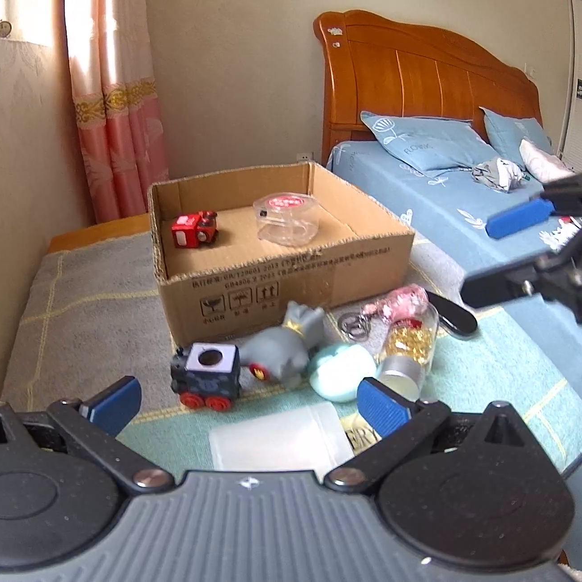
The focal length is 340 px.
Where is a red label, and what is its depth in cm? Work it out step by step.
Position in the image: (286, 202)
Opposite edges: (267, 201), (304, 201)
Size in the image = 304 - 267 = 37 px
True size: about 4.6 cm
Depth = focal length * true size / size in the image = 340 * 4.6 / 37 = 42.3 cm
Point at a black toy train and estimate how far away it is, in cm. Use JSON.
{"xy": [208, 376], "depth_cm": 22.6}
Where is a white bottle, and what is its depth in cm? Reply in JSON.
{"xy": [280, 441], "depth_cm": 17.8}
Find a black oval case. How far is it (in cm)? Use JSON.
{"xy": [455, 318], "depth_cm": 30.2}
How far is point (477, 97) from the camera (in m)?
1.234
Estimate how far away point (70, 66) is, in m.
0.517
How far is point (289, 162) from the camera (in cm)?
149.1
